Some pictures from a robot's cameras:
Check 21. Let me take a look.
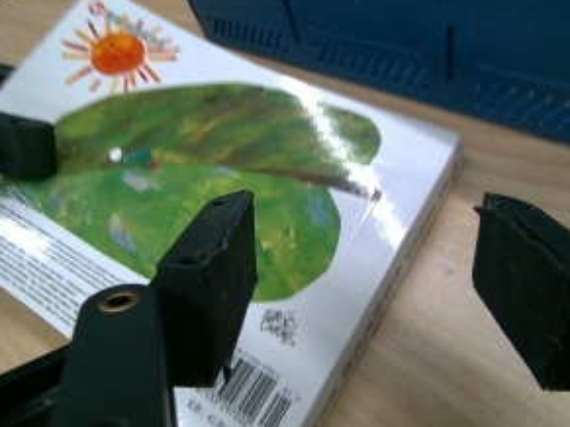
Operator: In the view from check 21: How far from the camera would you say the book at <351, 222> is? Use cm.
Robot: about 14.5 cm
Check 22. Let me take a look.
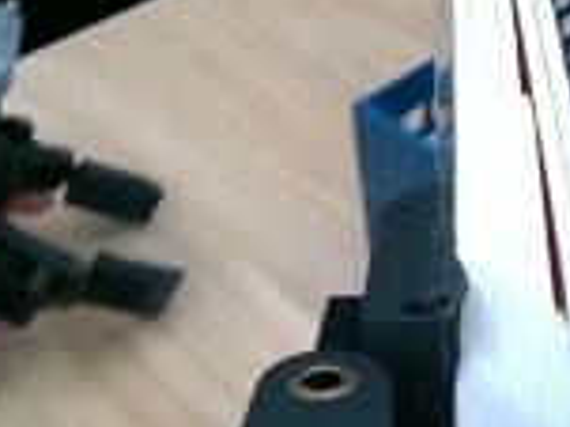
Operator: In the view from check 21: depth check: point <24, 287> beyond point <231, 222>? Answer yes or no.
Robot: yes
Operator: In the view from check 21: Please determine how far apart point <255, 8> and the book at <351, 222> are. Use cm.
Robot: about 13.2 cm
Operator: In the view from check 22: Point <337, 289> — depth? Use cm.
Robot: about 36.7 cm
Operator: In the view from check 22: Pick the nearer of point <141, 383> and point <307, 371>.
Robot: point <307, 371>
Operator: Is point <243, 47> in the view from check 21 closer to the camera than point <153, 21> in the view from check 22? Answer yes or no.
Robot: yes
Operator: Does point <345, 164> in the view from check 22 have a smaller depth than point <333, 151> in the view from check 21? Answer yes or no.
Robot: no
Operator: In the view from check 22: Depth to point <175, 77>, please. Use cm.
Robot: about 51.2 cm
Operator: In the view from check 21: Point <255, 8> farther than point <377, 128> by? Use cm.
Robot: about 5.4 cm
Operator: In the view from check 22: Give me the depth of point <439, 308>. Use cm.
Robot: about 8.0 cm
